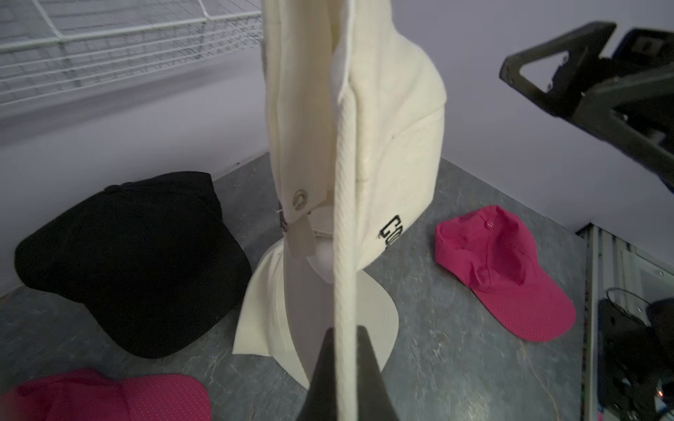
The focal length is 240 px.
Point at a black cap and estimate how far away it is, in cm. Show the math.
Pixel: (135, 262)
Edge pixels: (96, 193), (183, 347)
Span in the image = sqrt((183 - 96)^2 + (347 - 193)^2) = 177 px
Actual span: about 20.8 cm
Depth = focal length * actual span / span in the image = 240 * 20.8 / 177 = 28.2 cm
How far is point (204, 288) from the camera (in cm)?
33.8
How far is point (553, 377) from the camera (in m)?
0.361
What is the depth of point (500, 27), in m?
0.506
